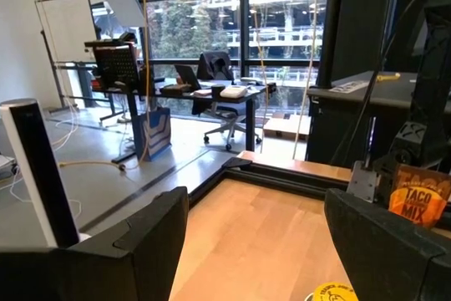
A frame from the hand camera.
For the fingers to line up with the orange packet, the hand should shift 30.6cm to the right.
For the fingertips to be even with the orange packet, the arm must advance 29.1cm.
